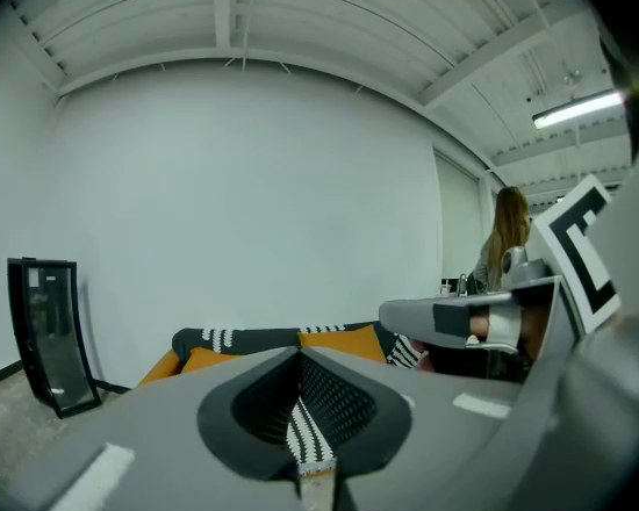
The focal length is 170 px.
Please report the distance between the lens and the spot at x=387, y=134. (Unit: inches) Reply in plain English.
The z-distance from the camera to the spot at x=387, y=134 is 56.5 in.
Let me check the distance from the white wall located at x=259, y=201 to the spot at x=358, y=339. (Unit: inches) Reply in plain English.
The spot at x=358, y=339 lies at a distance from the white wall located at x=259, y=201 of about 42.7 in.
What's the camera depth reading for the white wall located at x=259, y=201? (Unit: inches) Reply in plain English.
Measured from the camera, the white wall located at x=259, y=201 is 41.5 in away.
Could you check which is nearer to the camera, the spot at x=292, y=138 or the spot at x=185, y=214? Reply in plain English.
Weighing the spot at x=292, y=138 against the spot at x=185, y=214 for camera distance, the nearer is the spot at x=185, y=214.
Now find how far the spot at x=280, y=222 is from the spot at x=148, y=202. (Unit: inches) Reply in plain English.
Between the spot at x=148, y=202 and the spot at x=280, y=222, the distance is 35.3 in.
